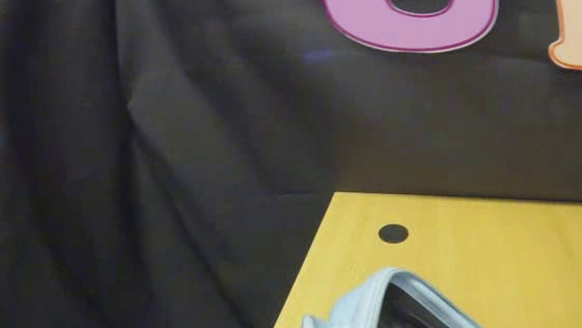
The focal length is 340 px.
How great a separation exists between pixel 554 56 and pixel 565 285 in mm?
417

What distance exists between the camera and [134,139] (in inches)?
24.39

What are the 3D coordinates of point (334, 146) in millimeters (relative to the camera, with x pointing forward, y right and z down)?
(638, 83, -39)

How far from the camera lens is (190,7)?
535 millimetres

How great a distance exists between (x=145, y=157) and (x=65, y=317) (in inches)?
15.94

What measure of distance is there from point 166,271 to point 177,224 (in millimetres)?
127

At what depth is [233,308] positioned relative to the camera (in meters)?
0.836

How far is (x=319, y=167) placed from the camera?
2.235 ft

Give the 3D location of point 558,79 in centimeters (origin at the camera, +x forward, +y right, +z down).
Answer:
(40.9, 43.8, -18.7)

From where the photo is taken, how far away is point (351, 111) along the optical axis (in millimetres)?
582

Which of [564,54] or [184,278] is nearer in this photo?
[564,54]

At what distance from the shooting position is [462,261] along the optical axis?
444mm

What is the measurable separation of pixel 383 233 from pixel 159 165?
0.470 meters

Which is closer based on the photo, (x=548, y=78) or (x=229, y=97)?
(x=548, y=78)

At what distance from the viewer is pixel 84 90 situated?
0.506 meters

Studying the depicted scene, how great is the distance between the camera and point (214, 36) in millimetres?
560

